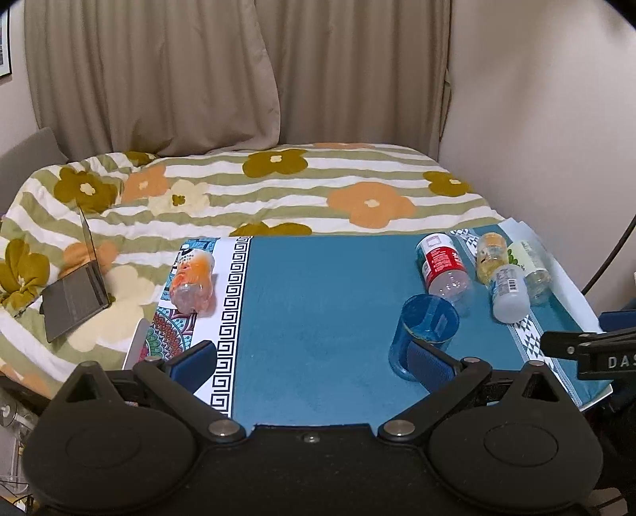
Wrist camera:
Relative to the camera, is the teal mat located at [318, 310] nearer than the laptop located at [76, 294]? (Y/N) Y
Can you tell how far the orange cup located at [192, 278] is from the camera? Write numbers in words. Thirty-six centimetres
How far is the point at [233, 27] from where the picture was taken? Write numbers in words. Ninety-one centimetres
is the point at [466, 89] nearer to camera compared to the point at [517, 181]
(Y/N) N
Which has the lower depth value, the point at [200, 104] or the point at [524, 188]? The point at [524, 188]
Is the point at [406, 69] less than 170 centimetres out from the lens? (Y/N) Y
